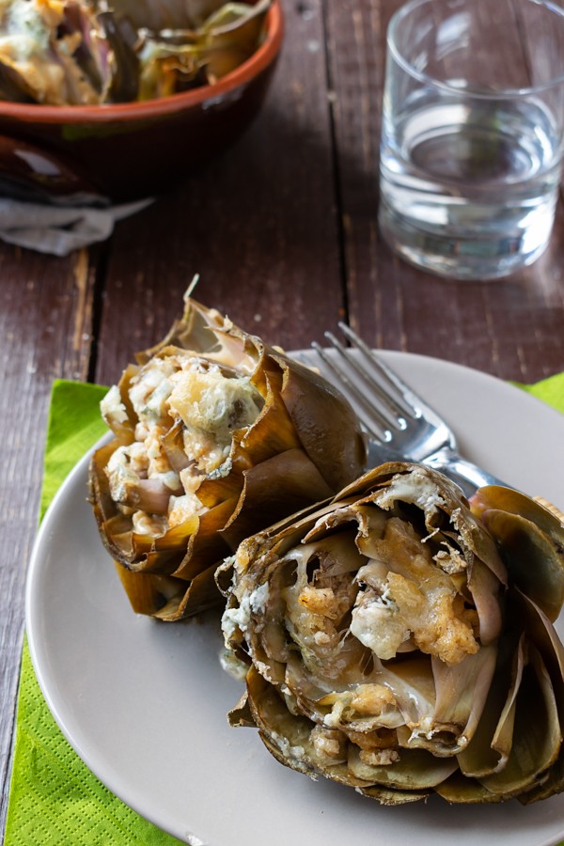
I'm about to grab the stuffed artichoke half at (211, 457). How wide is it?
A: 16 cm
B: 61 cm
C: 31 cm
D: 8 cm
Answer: D
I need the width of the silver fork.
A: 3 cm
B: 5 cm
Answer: A
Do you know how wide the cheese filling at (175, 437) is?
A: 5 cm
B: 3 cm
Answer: A
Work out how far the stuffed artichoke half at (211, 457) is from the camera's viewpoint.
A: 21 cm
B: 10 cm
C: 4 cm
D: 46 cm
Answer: D
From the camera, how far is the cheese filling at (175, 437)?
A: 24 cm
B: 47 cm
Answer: B
